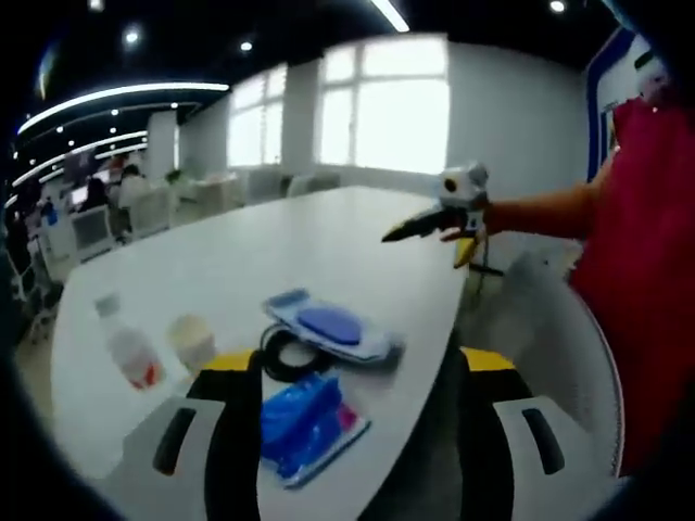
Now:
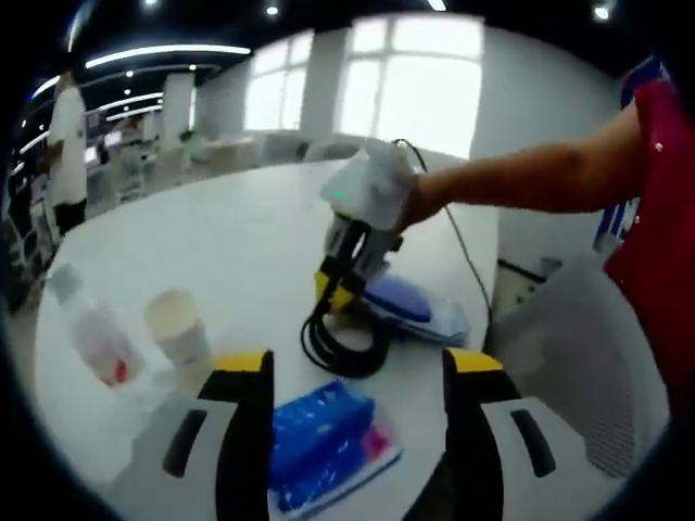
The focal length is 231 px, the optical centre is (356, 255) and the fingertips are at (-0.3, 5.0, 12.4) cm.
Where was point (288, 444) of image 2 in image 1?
[275, 420]
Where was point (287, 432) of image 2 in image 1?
[275, 412]
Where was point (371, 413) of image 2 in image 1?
[340, 389]
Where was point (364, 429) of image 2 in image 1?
[336, 405]
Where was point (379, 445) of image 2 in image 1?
[350, 418]
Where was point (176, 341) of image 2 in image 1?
[194, 353]
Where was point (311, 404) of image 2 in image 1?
[294, 391]
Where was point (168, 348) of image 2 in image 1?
[187, 359]
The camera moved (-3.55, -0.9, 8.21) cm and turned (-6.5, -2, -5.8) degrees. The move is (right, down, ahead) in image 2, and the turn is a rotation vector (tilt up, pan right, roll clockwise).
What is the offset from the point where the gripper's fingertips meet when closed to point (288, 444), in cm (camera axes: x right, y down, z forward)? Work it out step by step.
Match in image 1: (275, 420)
Lens distortion: too large to triangulate
Estimated depth ≈ 13.5 cm
Right of the camera ≈ -5.6 cm
Down from the camera ≈ 15.5 cm
From the fingertips = (right, down, depth) - fingertips = (-5.6, 15.5, 13.5) - (-0.3, 5.0, 12.4) = (-5.3, 10.5, 1.1) cm
Between the fingers? no
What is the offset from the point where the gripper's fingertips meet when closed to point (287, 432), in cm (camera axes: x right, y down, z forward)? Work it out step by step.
Match in image 1: (275, 412)
Lens distortion: too large to triangulate
Estimated depth ≈ 14.8 cm
Right of the camera ≈ -6.0 cm
Down from the camera ≈ 15.3 cm
From the fingertips = (right, down, depth) - fingertips = (-6.0, 15.3, 14.8) - (-0.3, 5.0, 12.4) = (-5.7, 10.3, 2.4) cm
Between the fingers? no
